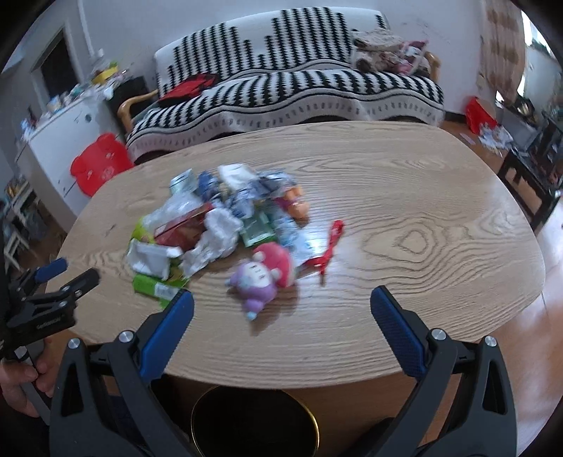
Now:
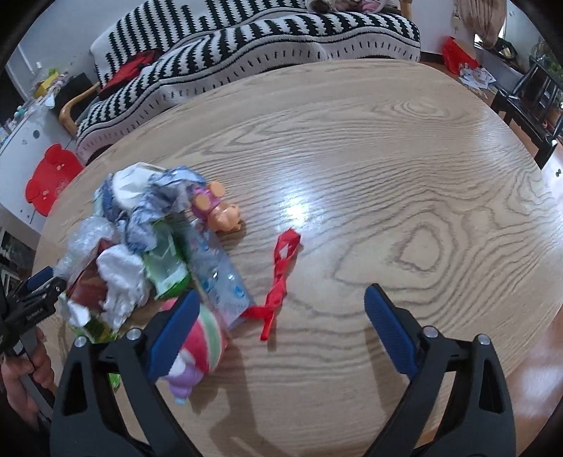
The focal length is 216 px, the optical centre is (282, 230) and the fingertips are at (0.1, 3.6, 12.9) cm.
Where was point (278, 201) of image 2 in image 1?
[329, 207]
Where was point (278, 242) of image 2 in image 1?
[332, 225]
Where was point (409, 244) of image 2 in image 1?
[406, 238]
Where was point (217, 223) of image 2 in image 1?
[294, 211]
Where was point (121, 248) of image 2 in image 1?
[228, 210]
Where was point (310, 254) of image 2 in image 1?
[348, 236]
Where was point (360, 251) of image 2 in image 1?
[377, 238]
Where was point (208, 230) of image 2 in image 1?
[288, 214]
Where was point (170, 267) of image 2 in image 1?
[254, 234]
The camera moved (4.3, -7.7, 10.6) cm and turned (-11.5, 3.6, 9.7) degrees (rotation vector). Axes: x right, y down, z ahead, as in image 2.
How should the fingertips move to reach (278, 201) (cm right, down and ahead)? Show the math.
In image 1: (329, 207)
Lens distortion: small
Without the rotation = (329, 207) rotated by (11.5, -3.6, -9.7) degrees = (308, 155)
Parallax in y = 155 − 201 = -46 px
Pixels from centre = 155 − 230 = -75 px
Depth = (focal length × move down − pixels from centre × move ahead) ÷ parallax = (216 × (-7.7) − (-75) × 10.6) ÷ (-46) = (-1663.2 − (-795)) ÷ (-46) = -868.2 ÷ (-46) = 18.9 cm
Right of the camera = (x − centre x) × depth ÷ focal length = (278 − 282) × 18.9 ÷ 216 = -0.3 cm
Down from the camera = (y − centre y) × depth ÷ focal length = (201 − 230) × 18.9 ÷ 216 = -2.5 cm
Offset = (right, down, depth) − fingertips = (-0.3, -2.5, 18.9) − (0.1, 3.6, 12.9) = (-0.4, -6.1, 6.0) cm
Between the fingers? no
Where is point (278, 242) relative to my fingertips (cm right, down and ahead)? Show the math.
In image 1: (332, 225)
Lens distortion: small
Without the rotation = (332, 225) rotated by (11.5, -3.6, -9.7) degrees = (314, 174)
Parallax in y = 174 − 242 = -68 px
Pixels from centre = 174 − 230 = -56 px
Depth = (focal length × move down − pixels from centre × move ahead) ÷ parallax = (216 × (-7.7) − (-56) × 10.6) ÷ (-68) = (-1663.2 − (-593.6)) ÷ (-68) = -1069.6 ÷ (-68) = 15.7 cm
Right of the camera = (x − centre x) × depth ÷ focal length = (278 − 282) × 15.7 ÷ 216 = -0.3 cm
Down from the camera = (y − centre y) × depth ÷ focal length = (242 − 230) × 15.7 ÷ 216 = 0.9 cm
Offset = (right, down, depth) − fingertips = (-0.3, 0.9, 15.7) − (0.1, 3.6, 12.9) = (-0.4, -2.7, 2.8) cm
Between the fingers? no
